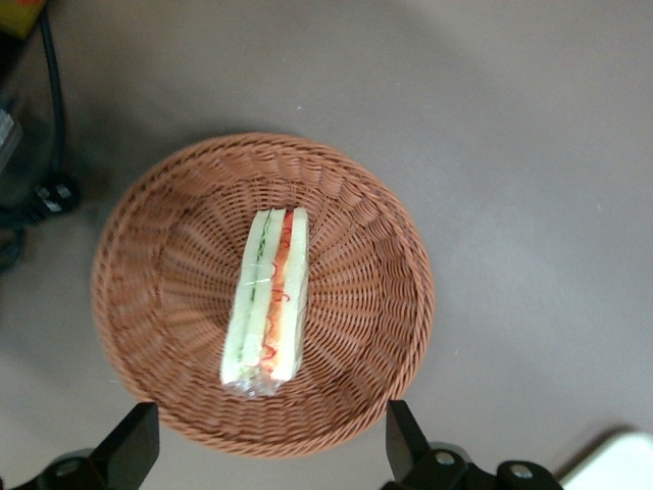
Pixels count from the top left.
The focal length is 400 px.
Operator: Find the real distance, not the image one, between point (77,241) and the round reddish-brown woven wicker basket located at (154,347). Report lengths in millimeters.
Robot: Approximately 127 millimeters.
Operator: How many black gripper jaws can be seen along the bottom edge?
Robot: Two jaws
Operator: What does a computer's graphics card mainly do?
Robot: It produces the images that are shown on the screen.
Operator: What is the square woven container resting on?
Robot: The woven container is round, not square, and it rests on a plain grey surface.
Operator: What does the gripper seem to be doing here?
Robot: It seems to be picking up or placing a wrapped food item in a woven container.
